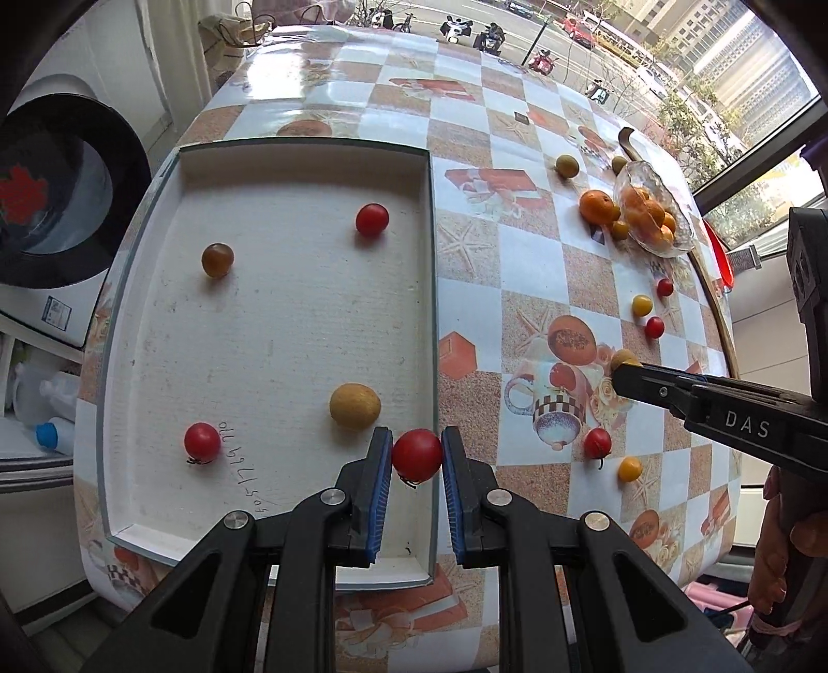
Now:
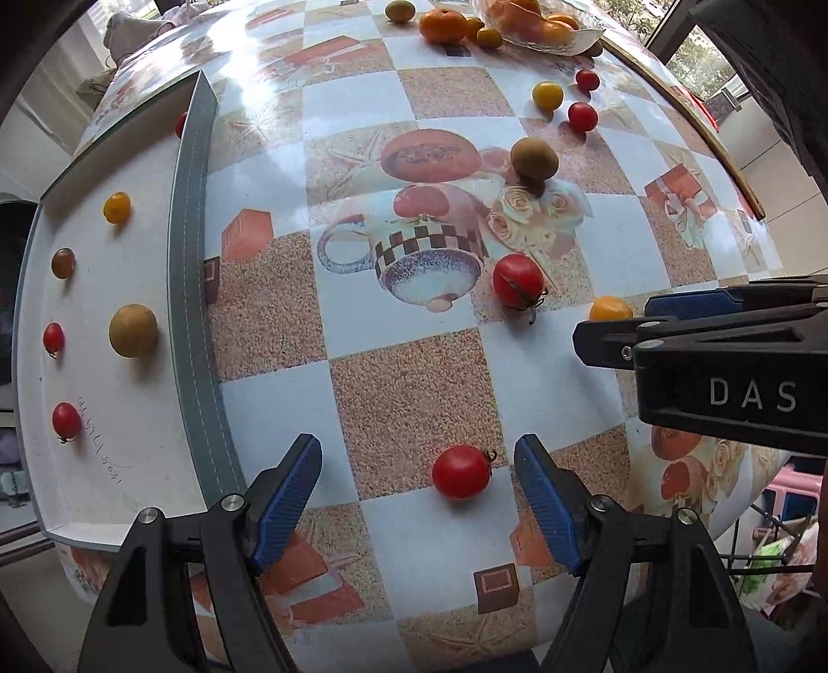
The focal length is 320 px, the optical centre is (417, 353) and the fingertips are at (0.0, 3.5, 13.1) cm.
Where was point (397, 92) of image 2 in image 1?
[561, 270]
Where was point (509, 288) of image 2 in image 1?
[596, 449]
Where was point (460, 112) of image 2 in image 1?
[593, 306]
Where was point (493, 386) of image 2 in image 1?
[569, 497]
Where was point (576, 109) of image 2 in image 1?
[654, 322]
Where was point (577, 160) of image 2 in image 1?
[641, 359]
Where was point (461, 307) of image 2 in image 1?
[566, 450]
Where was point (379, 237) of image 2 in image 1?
[539, 395]
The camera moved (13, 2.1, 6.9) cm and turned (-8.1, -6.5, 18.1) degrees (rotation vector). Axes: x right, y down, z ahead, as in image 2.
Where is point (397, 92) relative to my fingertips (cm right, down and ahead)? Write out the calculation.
Same point in image 1: (561, 270)
Lens distortion: too large to triangulate
Depth by eye ≈ 15.3 cm
Right of the camera ≈ -1.3 cm
Down from the camera ≈ -16.6 cm
From the fingertips = (right, down, depth) − fingertips = (-1.3, -16.6, 15.3) − (0.0, 3.5, 13.1) = (-1.3, -20.1, 2.2) cm
If I closed now, would that point be between the fingertips? no
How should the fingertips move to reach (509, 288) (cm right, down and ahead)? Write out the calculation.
Same point in image 1: (596, 449)
Lens distortion: too large to triangulate
Depth by eye ≈ 12.1 cm
Right of the camera ≈ 3.7 cm
Down from the camera ≈ -2.6 cm
From the fingertips = (right, down, depth) − fingertips = (3.7, -2.6, 12.1) − (0.0, 3.5, 13.1) = (3.7, -6.1, -1.0) cm
If I closed now, would that point be between the fingertips? no
